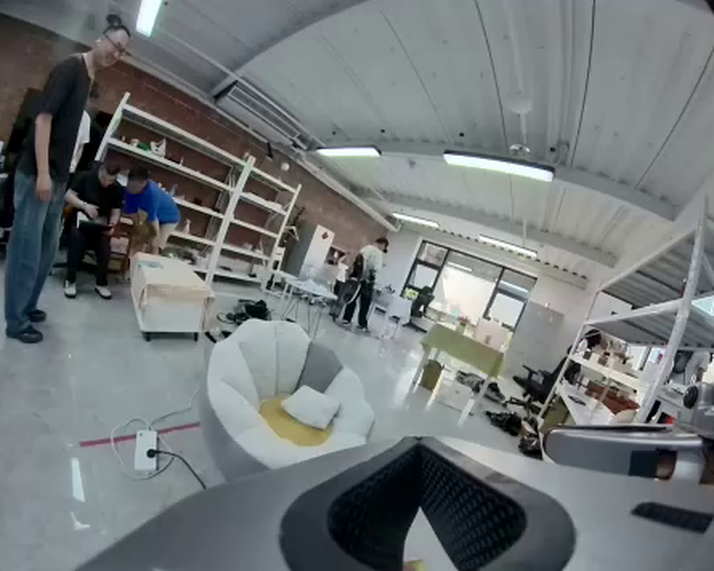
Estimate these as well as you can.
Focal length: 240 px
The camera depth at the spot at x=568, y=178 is 1.81 metres.
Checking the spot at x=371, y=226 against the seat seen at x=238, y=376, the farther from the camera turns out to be the spot at x=371, y=226.
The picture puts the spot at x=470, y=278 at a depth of 5.05 metres.
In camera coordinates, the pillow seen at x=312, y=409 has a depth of 1.06 metres.
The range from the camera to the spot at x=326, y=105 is 3.01 metres.
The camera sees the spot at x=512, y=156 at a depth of 2.24 metres.
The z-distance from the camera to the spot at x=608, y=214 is 2.00 metres.
